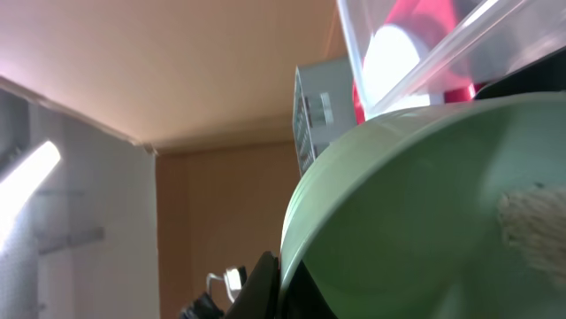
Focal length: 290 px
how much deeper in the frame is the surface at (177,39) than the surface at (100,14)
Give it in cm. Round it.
9
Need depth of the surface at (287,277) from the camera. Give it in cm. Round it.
7
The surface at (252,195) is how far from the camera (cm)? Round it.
121
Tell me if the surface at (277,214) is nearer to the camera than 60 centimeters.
No.
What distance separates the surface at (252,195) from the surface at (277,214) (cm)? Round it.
13
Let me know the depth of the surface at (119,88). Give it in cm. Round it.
79
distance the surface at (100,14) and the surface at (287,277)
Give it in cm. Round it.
65
